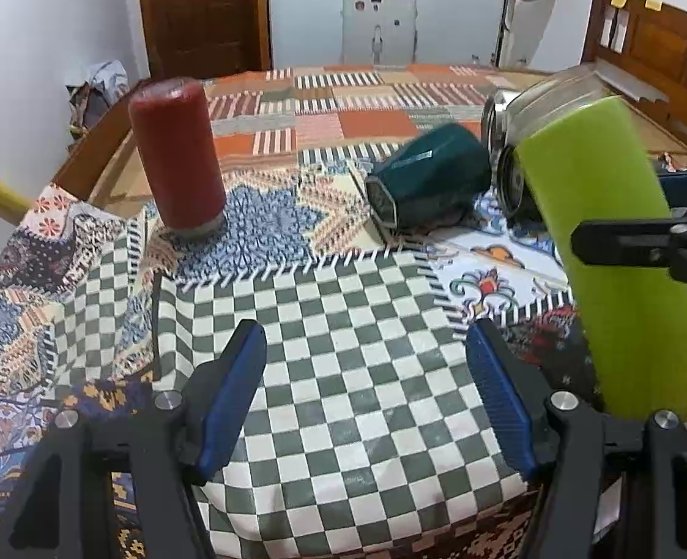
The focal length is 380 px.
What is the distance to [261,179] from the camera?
14.14 inches

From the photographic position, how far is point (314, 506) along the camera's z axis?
0.502ft

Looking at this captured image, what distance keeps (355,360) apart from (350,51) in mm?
1763

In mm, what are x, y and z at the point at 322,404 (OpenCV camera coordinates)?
(-12, 67, 195)

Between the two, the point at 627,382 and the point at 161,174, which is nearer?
the point at 627,382

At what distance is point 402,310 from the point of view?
0.782 ft

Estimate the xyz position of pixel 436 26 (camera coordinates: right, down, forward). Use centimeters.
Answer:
(53.3, -146.6, 179.0)

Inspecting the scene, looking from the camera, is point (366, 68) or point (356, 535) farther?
point (366, 68)

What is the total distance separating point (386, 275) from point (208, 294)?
0.126m

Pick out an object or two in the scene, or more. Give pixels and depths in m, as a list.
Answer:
- red cup (176,159): 0.236 m
- green cup (637,324): 0.120 m
- green-checked cloth (343,360): 0.214 m
- dark teal cup (428,187): 0.260 m
- patchwork cloth (306,127): 0.843 m

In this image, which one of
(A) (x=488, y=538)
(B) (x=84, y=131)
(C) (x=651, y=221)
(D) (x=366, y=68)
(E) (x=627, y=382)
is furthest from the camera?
(B) (x=84, y=131)

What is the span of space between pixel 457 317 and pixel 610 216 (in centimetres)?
12.4

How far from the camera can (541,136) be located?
13.4 centimetres

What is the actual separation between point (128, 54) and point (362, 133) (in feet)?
7.387

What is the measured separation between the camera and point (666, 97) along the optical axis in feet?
2.978

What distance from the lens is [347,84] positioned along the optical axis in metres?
1.069

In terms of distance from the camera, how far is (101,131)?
0.712 meters

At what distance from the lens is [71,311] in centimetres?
27.2
